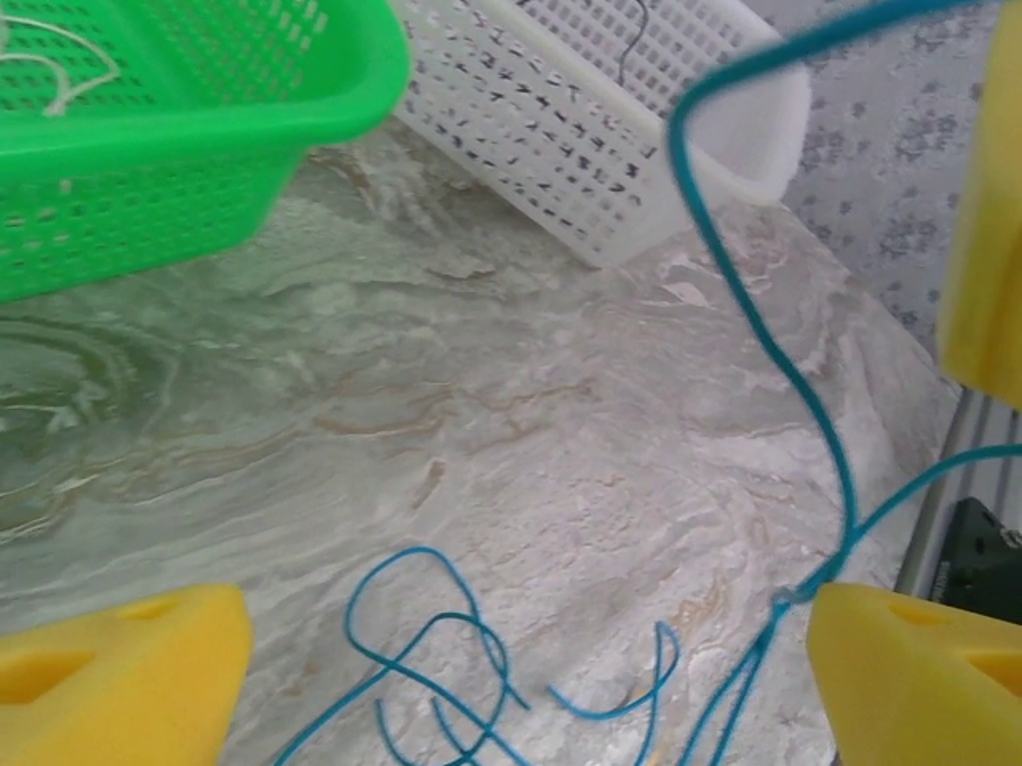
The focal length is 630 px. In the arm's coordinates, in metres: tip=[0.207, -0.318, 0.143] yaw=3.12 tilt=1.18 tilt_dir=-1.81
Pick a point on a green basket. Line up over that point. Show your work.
Green basket: pixel (168, 160)
Where the gripper would land: (527, 619)
Offset right in the picture ~ -0.083 m
Offset up in the picture ~ 0.107 m
Picture right, in the arm's axes = (cos(yaw), sin(yaw)) = (cos(3.12), sin(3.12)) = (-1.000, 0.022)
Picture up, in the arm's axes = (-sin(yaw), cos(yaw)) = (-0.022, -1.000)
Move = offset right * picture right + offset up * picture up = -0.083 * (-1.000, 0.022) + 0.107 * (-0.022, -1.000) = (0.081, -0.109) m
New position = tip + move = (0.207, -0.318) + (0.081, -0.109) = (0.288, -0.427) m
Distance to move = sqrt(0.081**2 + (-0.109)**2) = 0.136 m
Already lined up (within 0.02 m)? 0.136 >= 0.02, so no
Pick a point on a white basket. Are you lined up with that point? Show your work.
White basket: pixel (516, 94)
Where the gripper would land: (527, 619)
Offset right in the picture ~ 0.018 m
Offset up in the picture ~ 0.258 m
Picture right, in the arm's axes = (cos(yaw), sin(yaw)) = (cos(3.12), sin(3.12)) = (-1.000, 0.022)
Picture up, in the arm's axes = (-sin(yaw), cos(yaw)) = (-0.022, -1.000)
Move = offset right * picture right + offset up * picture up = 0.018 * (-1.000, 0.022) + 0.258 * (-0.022, -1.000) = (-0.024, -0.258) m
New position = tip + move = (0.207, -0.318) + (-0.024, -0.258) = (0.183, -0.576) m
Distance to move = sqrt((-0.024)**2 + (-0.258)**2) = 0.259 m
Lined up (within 0.02 m)? 0.259 >= 0.02, so no
